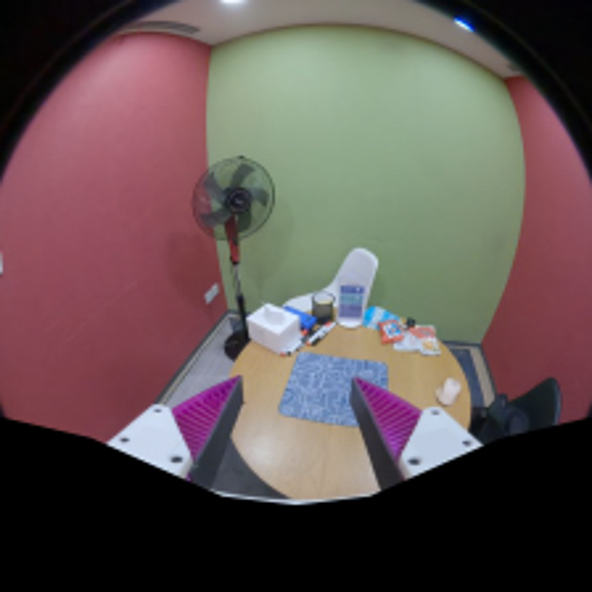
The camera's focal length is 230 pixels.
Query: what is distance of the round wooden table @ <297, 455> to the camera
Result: 46 centimeters.
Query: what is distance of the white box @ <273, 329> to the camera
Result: 73 centimeters.
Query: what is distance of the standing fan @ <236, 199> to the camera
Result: 104 centimeters.
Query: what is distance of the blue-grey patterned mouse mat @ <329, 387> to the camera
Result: 64 centimeters.
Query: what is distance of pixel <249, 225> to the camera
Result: 123 centimeters.
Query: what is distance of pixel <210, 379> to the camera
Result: 152 centimeters.
